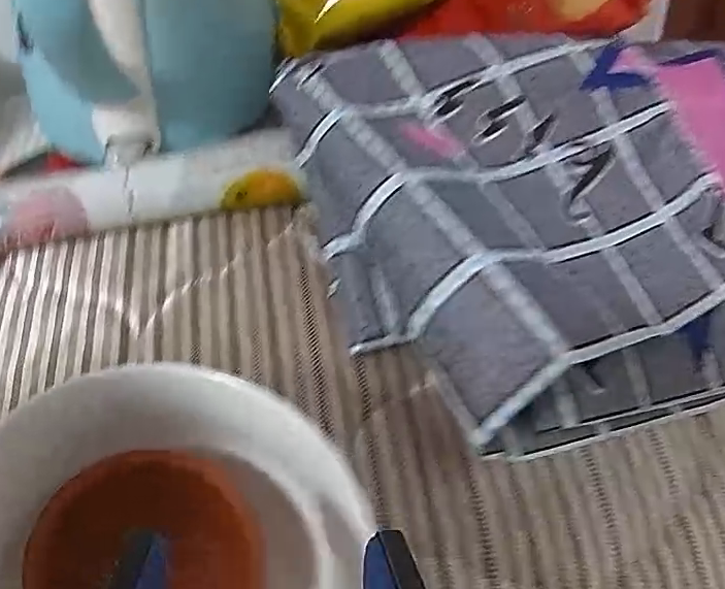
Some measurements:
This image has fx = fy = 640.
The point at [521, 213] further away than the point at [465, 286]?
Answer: Yes.
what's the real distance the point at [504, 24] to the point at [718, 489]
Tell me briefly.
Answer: Roughly 10 in.
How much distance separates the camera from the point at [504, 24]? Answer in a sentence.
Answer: The camera is 12 in from the point at [504, 24].
